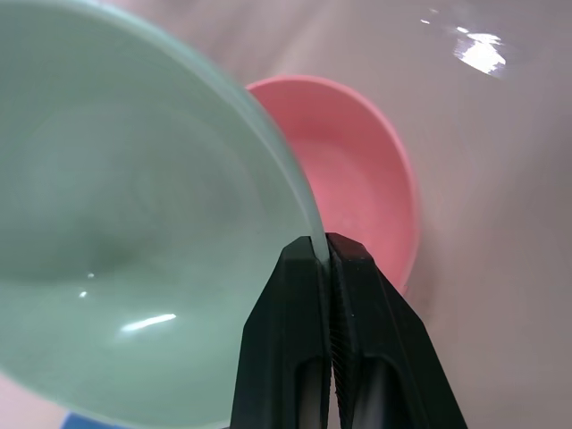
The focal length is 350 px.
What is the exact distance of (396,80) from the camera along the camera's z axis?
0.189m

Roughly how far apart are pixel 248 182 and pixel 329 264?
0.042 m

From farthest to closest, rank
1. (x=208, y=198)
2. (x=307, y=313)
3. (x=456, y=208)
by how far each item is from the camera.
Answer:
1. (x=456, y=208)
2. (x=208, y=198)
3. (x=307, y=313)

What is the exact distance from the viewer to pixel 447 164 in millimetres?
176

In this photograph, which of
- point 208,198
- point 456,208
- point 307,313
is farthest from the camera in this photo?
point 456,208

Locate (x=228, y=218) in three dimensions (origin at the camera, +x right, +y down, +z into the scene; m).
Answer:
(-0.020, 0.001, 0.121)

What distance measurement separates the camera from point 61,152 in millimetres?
119

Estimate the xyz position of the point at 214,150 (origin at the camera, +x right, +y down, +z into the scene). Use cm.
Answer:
(-2.2, -2.0, 10.9)

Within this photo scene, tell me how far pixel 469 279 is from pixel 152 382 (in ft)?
0.487

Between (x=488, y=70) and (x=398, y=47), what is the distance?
0.156ft

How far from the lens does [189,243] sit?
0.430 feet

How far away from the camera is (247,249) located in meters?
0.123

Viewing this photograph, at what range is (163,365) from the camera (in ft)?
0.444

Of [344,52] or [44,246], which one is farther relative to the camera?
[344,52]

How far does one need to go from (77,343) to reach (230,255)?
74 millimetres

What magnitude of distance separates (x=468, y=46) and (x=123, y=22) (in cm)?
17.3

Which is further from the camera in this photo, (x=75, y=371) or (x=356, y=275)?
(x=75, y=371)

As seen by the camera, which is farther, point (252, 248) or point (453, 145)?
point (453, 145)

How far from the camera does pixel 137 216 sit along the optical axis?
130mm

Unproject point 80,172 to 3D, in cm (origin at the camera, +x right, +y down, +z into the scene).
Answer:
(-7.2, -1.5, 12.3)

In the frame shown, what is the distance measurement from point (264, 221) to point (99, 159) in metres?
0.061

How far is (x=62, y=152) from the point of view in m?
0.119

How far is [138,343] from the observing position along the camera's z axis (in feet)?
0.457
